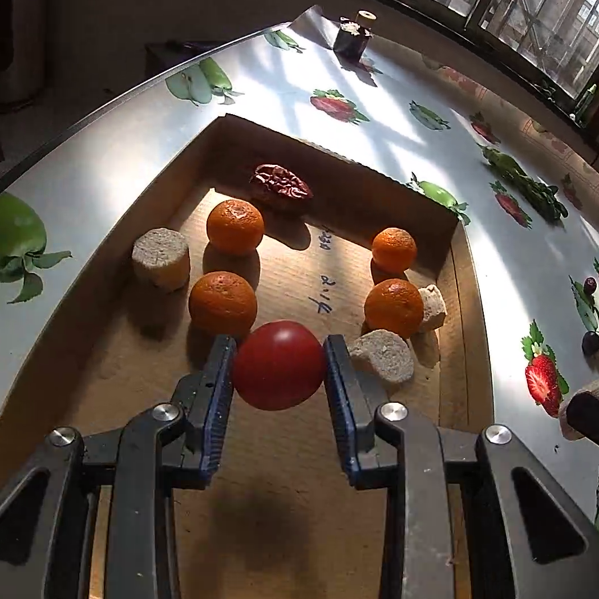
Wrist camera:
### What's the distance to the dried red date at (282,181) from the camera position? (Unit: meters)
0.228 meters or so.

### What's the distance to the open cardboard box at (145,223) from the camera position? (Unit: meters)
0.182 meters or so.

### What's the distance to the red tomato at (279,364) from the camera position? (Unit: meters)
0.106 meters or so.

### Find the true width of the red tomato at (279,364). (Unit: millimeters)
Roughly 32 millimeters.

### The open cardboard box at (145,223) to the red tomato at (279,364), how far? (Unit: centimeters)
approx 11.7 centimeters

